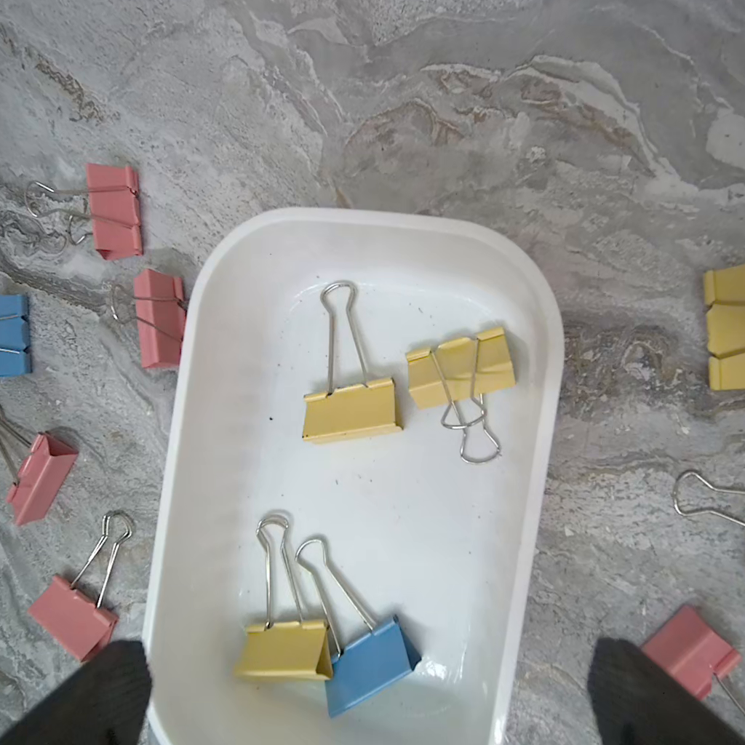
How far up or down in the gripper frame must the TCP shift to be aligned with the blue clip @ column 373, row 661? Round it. 0.14 m down
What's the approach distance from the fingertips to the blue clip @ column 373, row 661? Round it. 0.10 m
